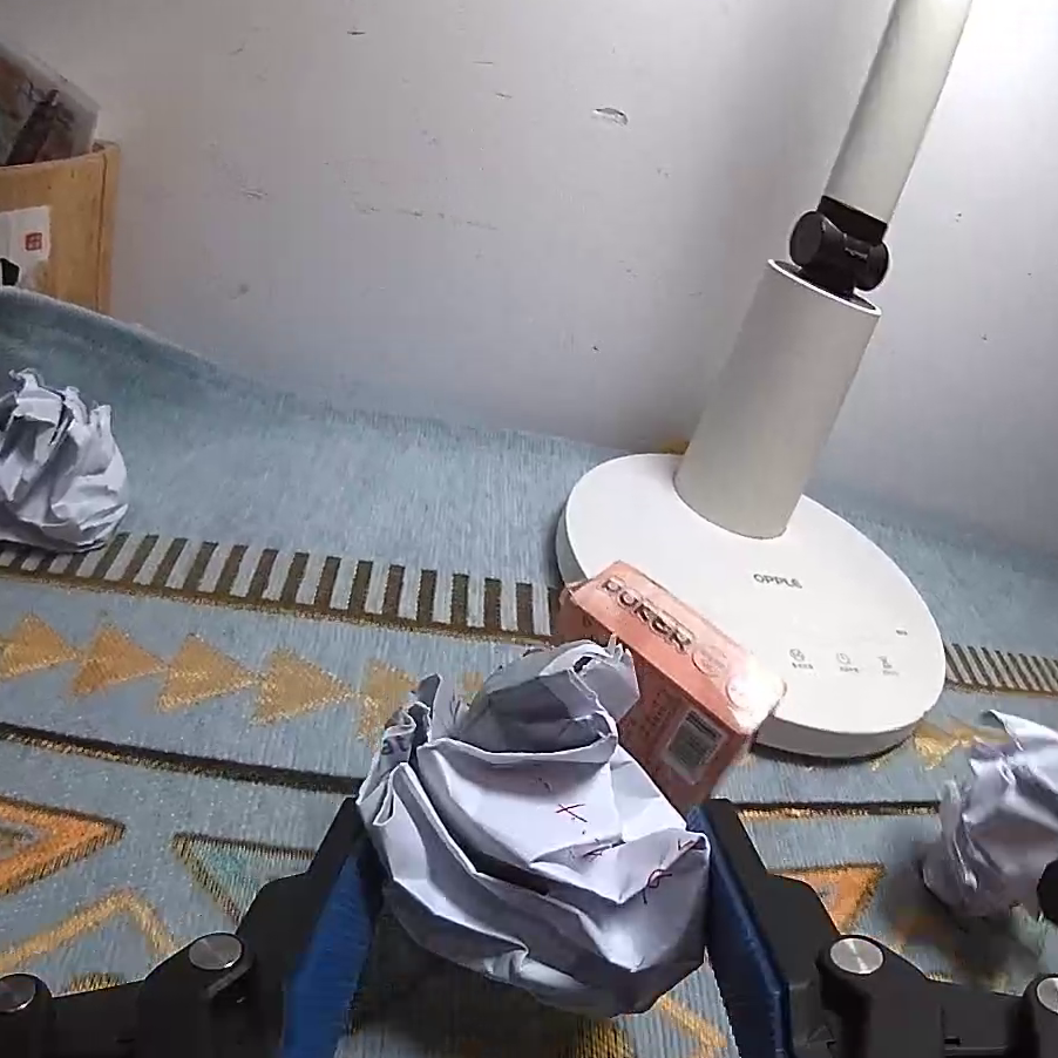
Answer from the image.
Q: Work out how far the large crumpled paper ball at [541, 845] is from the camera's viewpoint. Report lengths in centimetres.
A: 9.8 centimetres
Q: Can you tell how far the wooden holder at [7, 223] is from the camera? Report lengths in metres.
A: 0.157 metres
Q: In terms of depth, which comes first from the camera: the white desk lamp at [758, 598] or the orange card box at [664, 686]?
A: The orange card box
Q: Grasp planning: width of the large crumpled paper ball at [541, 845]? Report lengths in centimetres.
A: 4.5 centimetres
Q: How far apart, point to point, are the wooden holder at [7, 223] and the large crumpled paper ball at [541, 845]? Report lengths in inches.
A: 9.4 inches
